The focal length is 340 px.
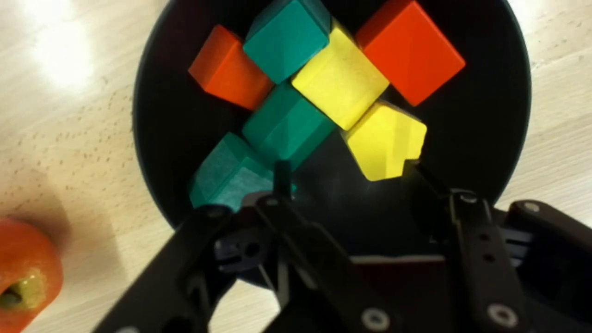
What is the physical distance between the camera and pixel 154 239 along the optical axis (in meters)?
0.247

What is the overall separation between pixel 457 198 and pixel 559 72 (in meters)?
0.141

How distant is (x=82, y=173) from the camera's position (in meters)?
0.224

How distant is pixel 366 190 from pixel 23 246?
0.215 m

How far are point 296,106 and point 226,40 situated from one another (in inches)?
1.82

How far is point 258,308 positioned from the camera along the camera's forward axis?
0.275 meters

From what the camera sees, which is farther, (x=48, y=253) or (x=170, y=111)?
(x=48, y=253)

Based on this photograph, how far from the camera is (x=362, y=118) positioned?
0.180 m

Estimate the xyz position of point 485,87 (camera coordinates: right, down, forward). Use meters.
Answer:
(0.095, -0.041, 0.172)

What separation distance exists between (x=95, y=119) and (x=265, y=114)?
0.361 ft

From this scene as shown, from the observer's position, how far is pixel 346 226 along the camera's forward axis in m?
0.223

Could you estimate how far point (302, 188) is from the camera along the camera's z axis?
224mm

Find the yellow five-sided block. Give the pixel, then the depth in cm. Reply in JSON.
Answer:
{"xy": [389, 139], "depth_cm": 17.9}

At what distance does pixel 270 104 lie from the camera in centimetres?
18.3

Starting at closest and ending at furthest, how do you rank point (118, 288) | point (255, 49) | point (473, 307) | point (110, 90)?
point (473, 307) < point (255, 49) < point (110, 90) < point (118, 288)

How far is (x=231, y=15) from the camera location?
0.564 ft

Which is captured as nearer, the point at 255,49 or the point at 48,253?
the point at 255,49

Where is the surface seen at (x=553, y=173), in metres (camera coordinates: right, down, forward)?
(0.173, 0.003, 0.230)
